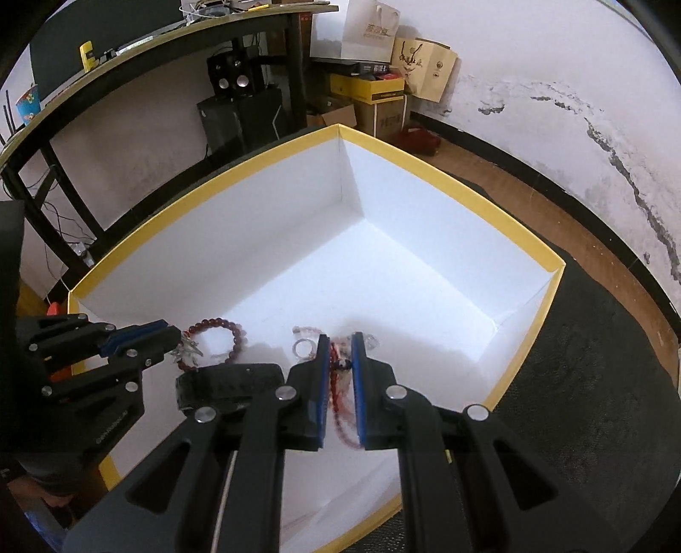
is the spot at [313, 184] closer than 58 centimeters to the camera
yes
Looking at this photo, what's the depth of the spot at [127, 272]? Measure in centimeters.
around 16.6 centimeters
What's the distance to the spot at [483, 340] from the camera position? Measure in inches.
around 8.3 inches
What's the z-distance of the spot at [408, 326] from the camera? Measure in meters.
around 0.223 meters
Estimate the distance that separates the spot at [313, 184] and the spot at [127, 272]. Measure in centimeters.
around 20.3 centimeters
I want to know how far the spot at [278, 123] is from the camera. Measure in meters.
around 0.865 meters
